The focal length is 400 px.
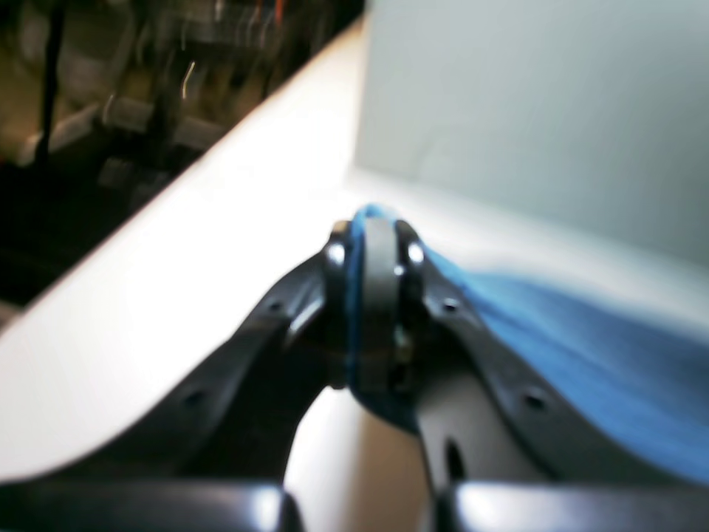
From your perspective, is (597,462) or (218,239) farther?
(218,239)

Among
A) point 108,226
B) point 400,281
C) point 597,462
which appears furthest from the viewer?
point 108,226

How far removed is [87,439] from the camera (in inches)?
12.73

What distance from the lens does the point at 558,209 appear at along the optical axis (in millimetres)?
532

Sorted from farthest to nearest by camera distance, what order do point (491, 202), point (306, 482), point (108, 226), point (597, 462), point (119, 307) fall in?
point (108, 226) > point (491, 202) > point (119, 307) > point (306, 482) > point (597, 462)

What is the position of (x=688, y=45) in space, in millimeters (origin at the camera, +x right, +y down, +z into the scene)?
(322, -212, 375)

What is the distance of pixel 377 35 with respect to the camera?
44.8cm

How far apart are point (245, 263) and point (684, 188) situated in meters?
0.530

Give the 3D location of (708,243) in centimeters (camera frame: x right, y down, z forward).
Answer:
(45.1, -2.9, 49.6)

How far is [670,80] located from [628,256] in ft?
0.768

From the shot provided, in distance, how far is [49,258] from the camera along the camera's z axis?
2.516 feet

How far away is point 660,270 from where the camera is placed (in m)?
0.540

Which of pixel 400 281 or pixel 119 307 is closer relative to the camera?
pixel 400 281

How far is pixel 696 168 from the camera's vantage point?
44.4 centimetres

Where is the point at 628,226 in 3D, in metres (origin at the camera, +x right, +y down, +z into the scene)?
(0.359, -0.052, 0.516)

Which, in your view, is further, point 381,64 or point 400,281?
point 381,64

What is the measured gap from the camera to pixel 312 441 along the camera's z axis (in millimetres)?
341

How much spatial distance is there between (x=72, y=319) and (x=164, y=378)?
12.4 centimetres

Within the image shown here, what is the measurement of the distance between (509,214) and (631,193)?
0.477ft

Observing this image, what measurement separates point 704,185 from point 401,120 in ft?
1.196

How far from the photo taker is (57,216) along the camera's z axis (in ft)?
2.802

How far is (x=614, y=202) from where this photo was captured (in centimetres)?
50.0

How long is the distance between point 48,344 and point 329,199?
38.3 centimetres
